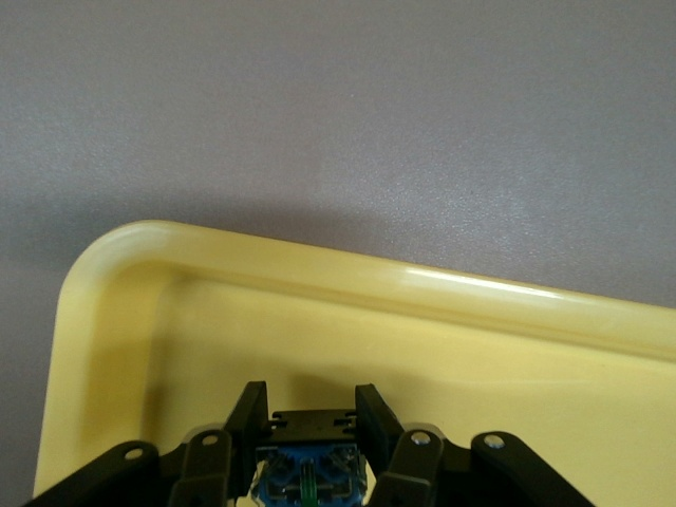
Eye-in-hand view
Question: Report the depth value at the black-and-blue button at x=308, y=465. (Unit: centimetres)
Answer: Approximately 12.9 centimetres.

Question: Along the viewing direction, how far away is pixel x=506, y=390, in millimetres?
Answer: About 173 millimetres from the camera.

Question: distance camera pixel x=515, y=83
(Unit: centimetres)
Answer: Pixel x=515, y=83 sits about 16.5 centimetres away.

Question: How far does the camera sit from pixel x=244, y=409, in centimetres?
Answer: Its depth is about 13.6 centimetres.

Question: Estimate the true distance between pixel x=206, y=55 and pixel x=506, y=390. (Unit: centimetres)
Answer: Around 18.7 centimetres, point to point.

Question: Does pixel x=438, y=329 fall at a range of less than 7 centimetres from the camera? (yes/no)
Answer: no

